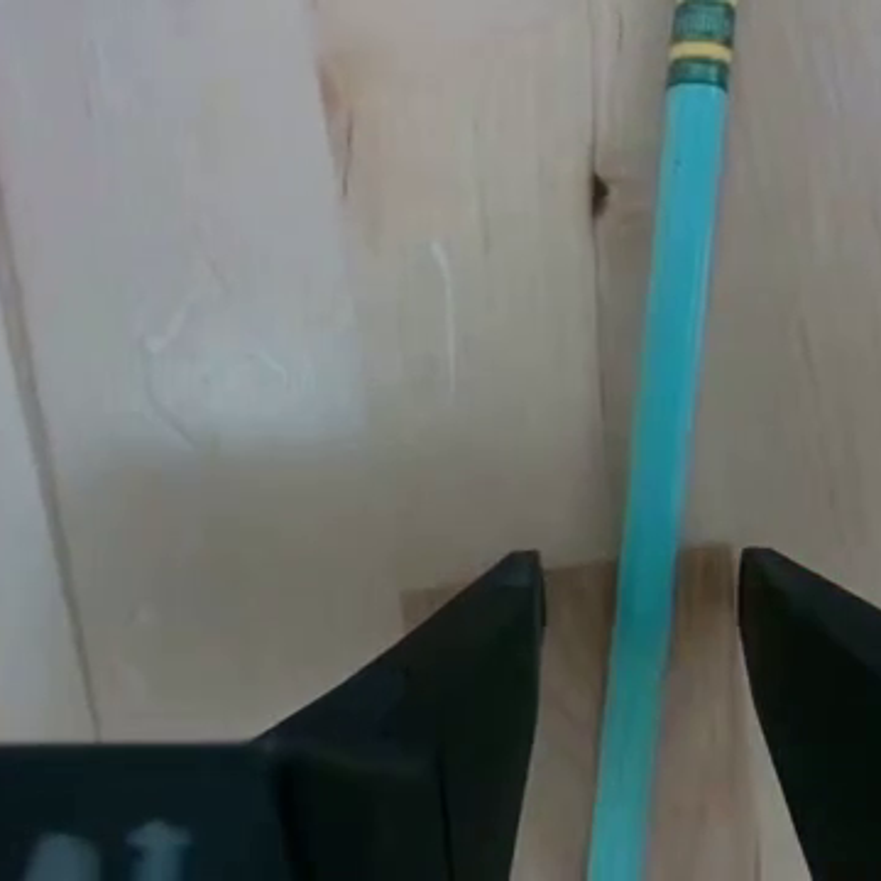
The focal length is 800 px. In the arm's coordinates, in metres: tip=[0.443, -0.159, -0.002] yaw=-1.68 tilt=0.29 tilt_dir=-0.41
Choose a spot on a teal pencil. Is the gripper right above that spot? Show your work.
Teal pencil: at (664, 368)
Where the gripper would land: (634, 587)
Gap right in the image ~ 0.002 m
Gap up in the image ~ 0.029 m
Image right, in the arm's axes = (cos(yaw), sin(yaw)) = (cos(-1.68), sin(-1.68)) = (-0.109, -0.994)
Image up, in the arm's axes = (-sin(yaw), cos(yaw)) = (0.994, -0.109)
Move = gap right * image right + gap up * image up = 0.002 * (-0.109, -0.994) + 0.029 * (0.994, -0.109) = (0.029, -0.005) m
New position = tip + move = (0.443, -0.159) + (0.029, -0.005) = (0.472, -0.164) m
Length of the move = sqrt(0.029**2 + (-0.005)**2) = 0.029 m
Lined up (within 0.02 m)? 0.029 >= 0.02, so no
